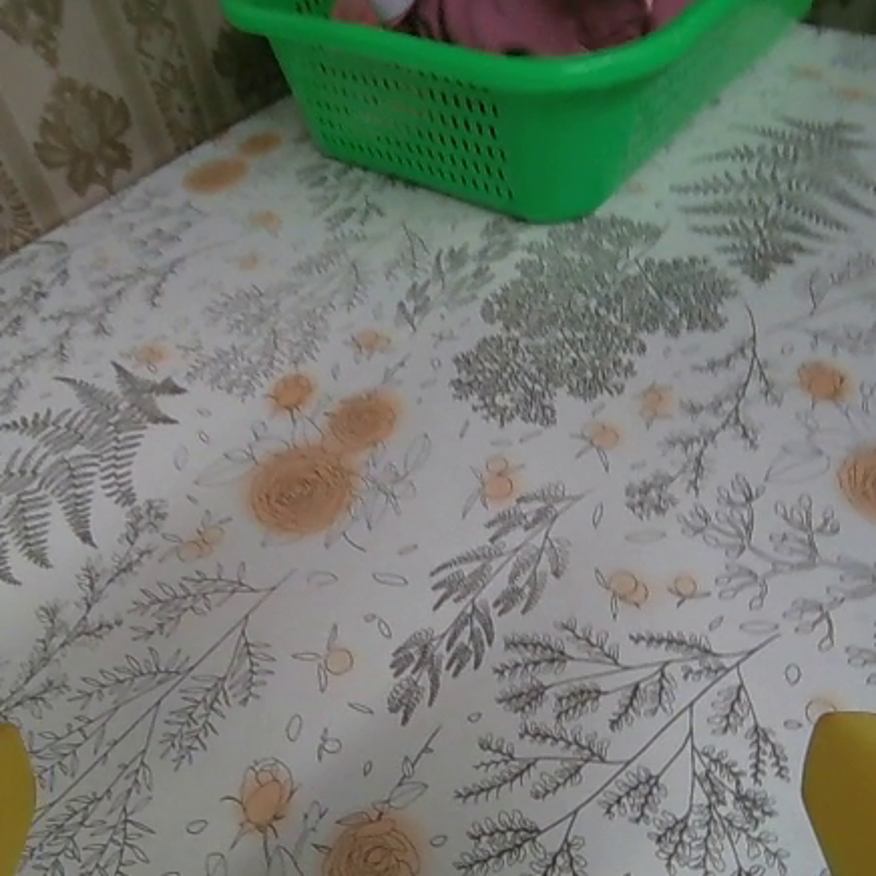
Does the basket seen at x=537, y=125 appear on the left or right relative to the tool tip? Right.
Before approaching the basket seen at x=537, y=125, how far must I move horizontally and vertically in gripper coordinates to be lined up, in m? Right 0.056 metres, up 0.057 metres.
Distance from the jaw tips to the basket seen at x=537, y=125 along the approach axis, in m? 0.306 metres.
